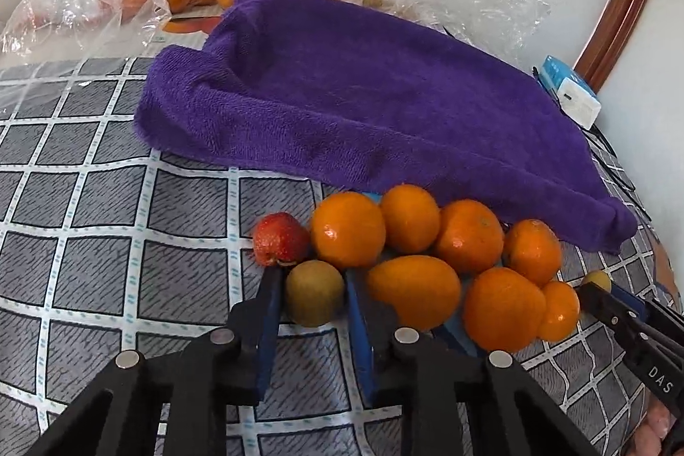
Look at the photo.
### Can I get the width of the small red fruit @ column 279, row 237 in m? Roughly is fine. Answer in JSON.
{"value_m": 0.02}

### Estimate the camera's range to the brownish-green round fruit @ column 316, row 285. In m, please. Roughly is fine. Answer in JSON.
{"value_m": 0.11}

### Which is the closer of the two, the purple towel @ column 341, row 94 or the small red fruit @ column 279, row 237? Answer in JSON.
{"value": "small red fruit"}

